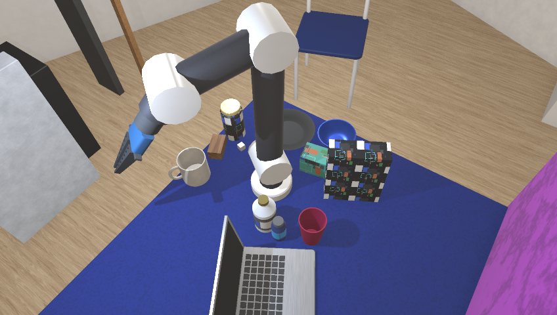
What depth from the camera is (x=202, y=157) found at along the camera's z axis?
1273 mm

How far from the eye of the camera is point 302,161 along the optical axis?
1.241m

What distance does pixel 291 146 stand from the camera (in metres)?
1.340

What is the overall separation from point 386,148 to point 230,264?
51.2cm

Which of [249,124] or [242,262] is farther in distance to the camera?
[249,124]

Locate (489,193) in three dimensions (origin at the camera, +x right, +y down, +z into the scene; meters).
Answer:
(1.241, 0.214, 2.295)

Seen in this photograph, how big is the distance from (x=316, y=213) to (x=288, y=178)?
0.594 feet

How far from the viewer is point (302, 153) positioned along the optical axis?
123.7 centimetres

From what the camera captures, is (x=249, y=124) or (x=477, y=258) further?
(x=249, y=124)

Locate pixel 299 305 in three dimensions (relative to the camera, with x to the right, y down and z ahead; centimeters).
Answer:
(5.4, 38.8, 102.2)

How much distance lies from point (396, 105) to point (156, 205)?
199.8 centimetres

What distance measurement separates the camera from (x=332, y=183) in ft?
3.766

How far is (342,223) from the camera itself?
3.843 feet

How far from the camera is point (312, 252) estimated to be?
110.6 centimetres

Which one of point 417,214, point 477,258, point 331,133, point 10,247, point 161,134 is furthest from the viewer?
point 161,134

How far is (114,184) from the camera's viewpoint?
95.12 inches

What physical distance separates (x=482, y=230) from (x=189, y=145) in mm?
1886
